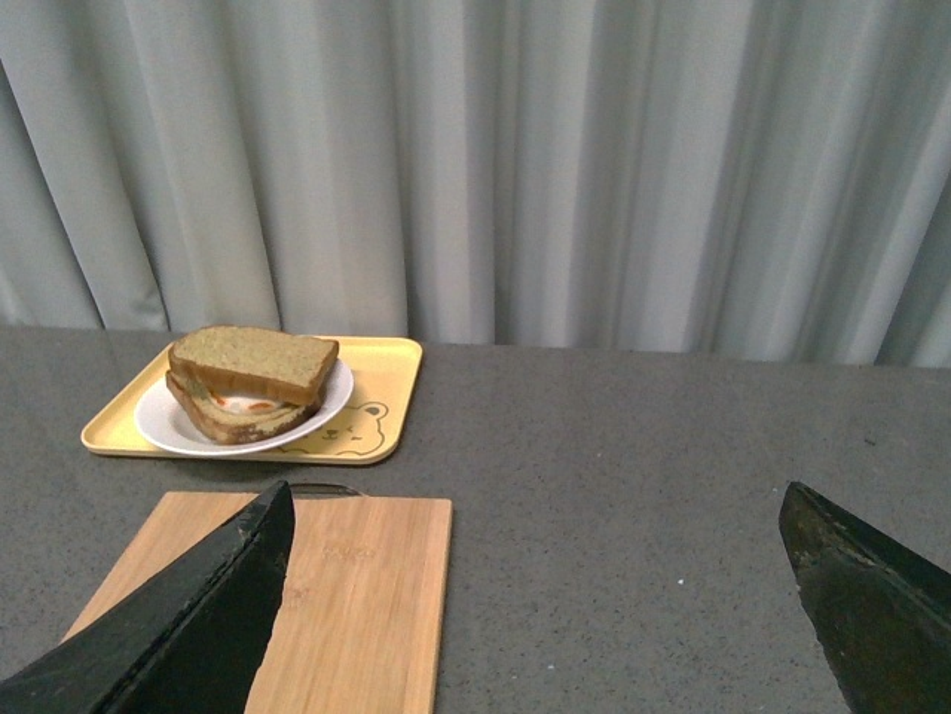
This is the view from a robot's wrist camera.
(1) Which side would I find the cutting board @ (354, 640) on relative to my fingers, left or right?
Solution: left
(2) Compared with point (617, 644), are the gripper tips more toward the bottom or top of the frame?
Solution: top
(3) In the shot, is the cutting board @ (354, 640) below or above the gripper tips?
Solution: below
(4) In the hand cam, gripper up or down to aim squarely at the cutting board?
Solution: down
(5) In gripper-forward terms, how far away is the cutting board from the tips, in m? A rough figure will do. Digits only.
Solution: 0.16
